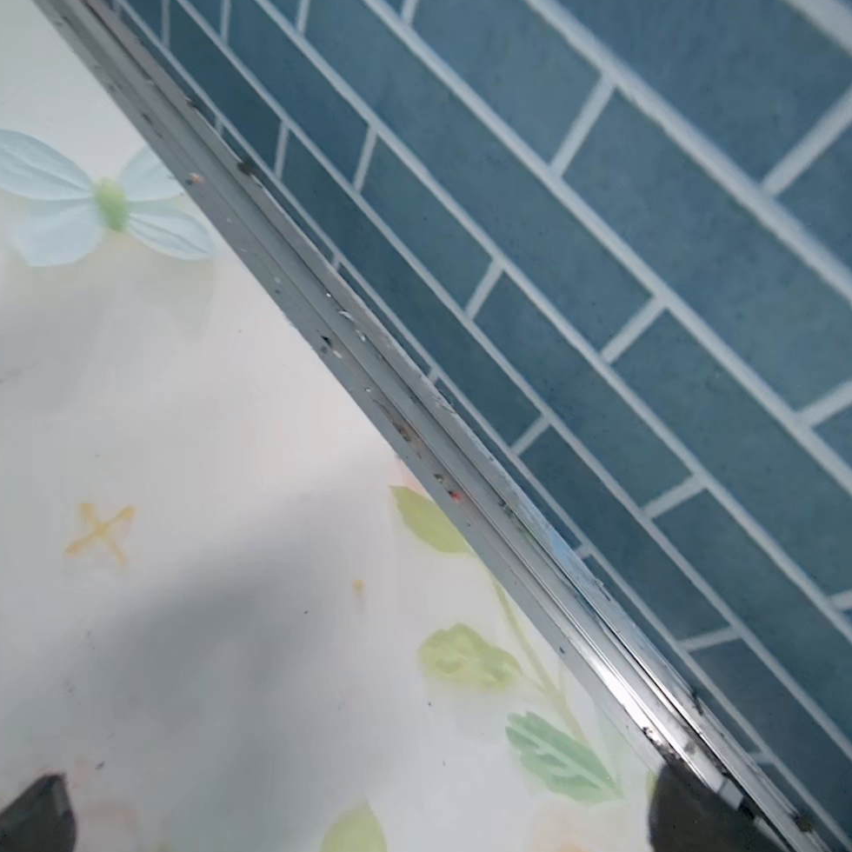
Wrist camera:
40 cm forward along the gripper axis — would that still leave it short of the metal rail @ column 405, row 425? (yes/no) No
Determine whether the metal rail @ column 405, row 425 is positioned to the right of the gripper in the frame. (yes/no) Yes
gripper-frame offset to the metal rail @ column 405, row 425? 3.0 cm right, then 3.0 cm down, then 20.2 cm forward
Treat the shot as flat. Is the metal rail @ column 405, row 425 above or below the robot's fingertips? Above
